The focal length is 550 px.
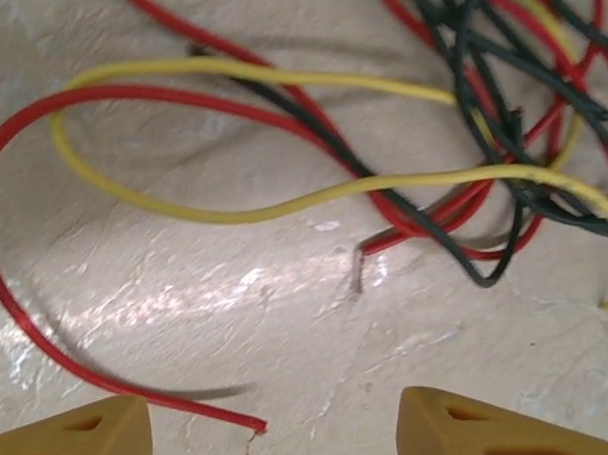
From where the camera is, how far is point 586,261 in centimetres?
20.8

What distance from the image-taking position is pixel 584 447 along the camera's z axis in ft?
0.23

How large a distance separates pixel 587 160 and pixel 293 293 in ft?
0.38

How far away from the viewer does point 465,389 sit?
0.662ft

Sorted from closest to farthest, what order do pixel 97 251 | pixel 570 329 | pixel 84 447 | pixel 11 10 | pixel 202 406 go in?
pixel 84 447, pixel 11 10, pixel 97 251, pixel 202 406, pixel 570 329

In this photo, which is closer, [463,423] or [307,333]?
[463,423]

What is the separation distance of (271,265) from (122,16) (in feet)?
0.25

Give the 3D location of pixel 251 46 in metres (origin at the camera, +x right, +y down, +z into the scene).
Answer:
(-0.014, -0.046, 0.138)

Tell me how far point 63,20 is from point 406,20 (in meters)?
0.09

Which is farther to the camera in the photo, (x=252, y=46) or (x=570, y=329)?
(x=570, y=329)

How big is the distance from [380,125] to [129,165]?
0.235 ft

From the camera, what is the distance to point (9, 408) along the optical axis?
0.14 metres

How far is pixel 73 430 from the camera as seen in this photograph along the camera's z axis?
76 mm

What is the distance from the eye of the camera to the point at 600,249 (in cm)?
20.9

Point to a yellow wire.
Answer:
(244, 216)

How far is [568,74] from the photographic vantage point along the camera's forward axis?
16.5cm

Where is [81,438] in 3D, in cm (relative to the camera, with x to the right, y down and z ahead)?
(-3.1, 2.9, 7.3)

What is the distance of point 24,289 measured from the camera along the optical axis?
0.13 meters
